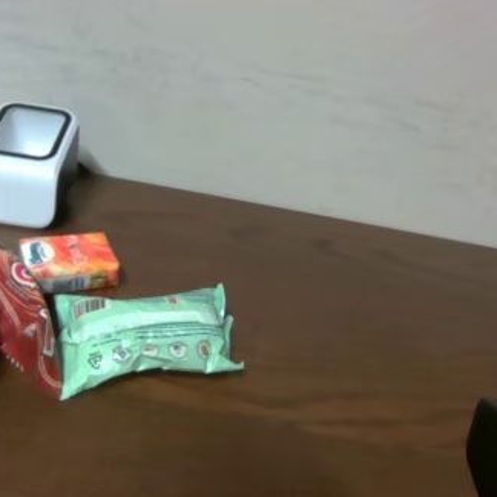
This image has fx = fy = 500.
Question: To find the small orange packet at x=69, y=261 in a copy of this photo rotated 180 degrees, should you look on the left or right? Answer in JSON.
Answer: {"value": "right"}

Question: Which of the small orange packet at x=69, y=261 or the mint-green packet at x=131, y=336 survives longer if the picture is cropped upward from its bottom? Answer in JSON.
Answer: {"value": "the small orange packet"}

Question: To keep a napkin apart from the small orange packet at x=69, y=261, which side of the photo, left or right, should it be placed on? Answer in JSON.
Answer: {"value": "right"}

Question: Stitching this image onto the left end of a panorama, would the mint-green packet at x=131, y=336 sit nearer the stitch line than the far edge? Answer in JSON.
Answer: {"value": "no"}

